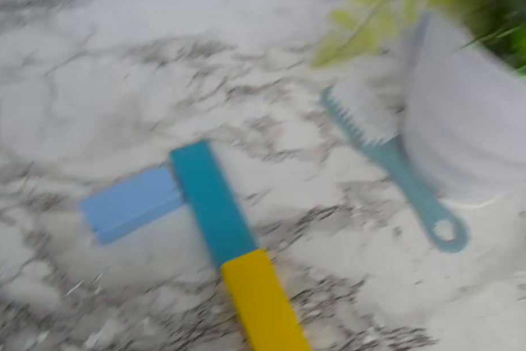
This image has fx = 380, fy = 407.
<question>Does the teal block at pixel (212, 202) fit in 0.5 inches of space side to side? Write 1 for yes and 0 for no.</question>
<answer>0</answer>
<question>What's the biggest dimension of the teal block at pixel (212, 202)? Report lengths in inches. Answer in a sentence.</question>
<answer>The overall length of the teal block at pixel (212, 202) works out to 3.4 inches.</answer>
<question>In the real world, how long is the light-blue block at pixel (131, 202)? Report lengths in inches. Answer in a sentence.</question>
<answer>The object referred to as the light-blue block at pixel (131, 202) is roughly 2.3 inches long.</answer>
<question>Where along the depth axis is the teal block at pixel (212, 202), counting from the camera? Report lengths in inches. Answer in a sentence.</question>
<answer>Along the camera's viewing axis, the teal block at pixel (212, 202) is 10.1 inches out.</answer>
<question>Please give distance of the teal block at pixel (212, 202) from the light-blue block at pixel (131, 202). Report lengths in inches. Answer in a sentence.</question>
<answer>The Euclidean distance from the teal block at pixel (212, 202) to the light-blue block at pixel (131, 202) measures 2.0 inches.</answer>
